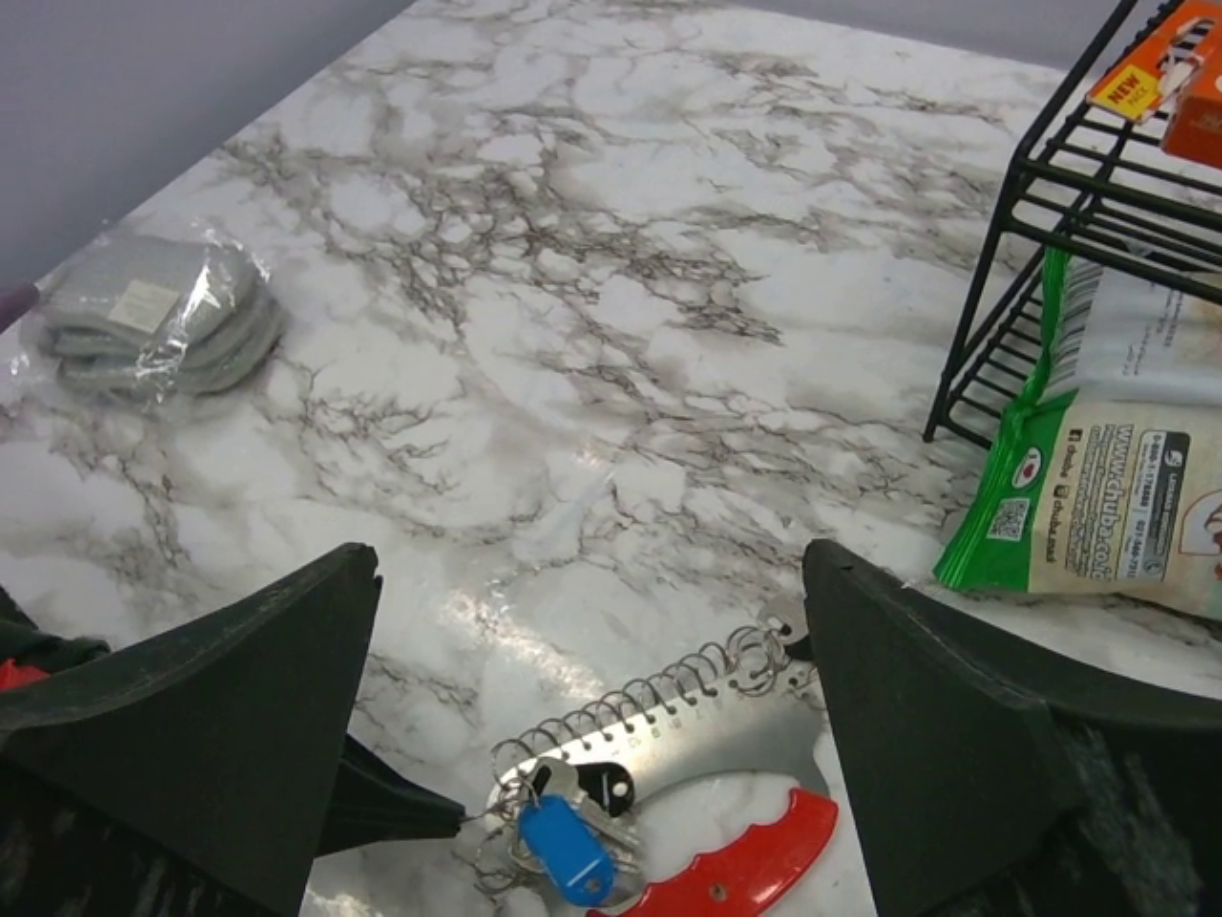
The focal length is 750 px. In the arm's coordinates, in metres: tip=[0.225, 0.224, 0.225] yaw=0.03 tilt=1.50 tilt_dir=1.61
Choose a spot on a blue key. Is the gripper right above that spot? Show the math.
Blue key: at (575, 860)
Going straight down, the gripper lands at: (679, 794)
Offset right in the image ≈ -0.039 m
Offset up in the image ≈ -0.029 m
Image right, in the arm's axes = (cos(yaw), sin(yaw)) = (cos(0.03), sin(0.03)) = (1.000, 0.030)
Image up, in the arm's axes = (-sin(yaw), cos(yaw)) = (-0.030, 1.000)
Move = offset right · image right + offset up · image up = -0.039 · (1.000, 0.030) + (-0.029) · (-0.030, 1.000) = (-0.038, -0.030) m
Goal = tip + move = (0.225, 0.224) + (-0.038, -0.030) = (0.187, 0.194) m
Length of the move = √((-0.038)² + (-0.030)²) = 0.048 m
Lined up (within 0.02 m)? 0.048 ≥ 0.02, so no
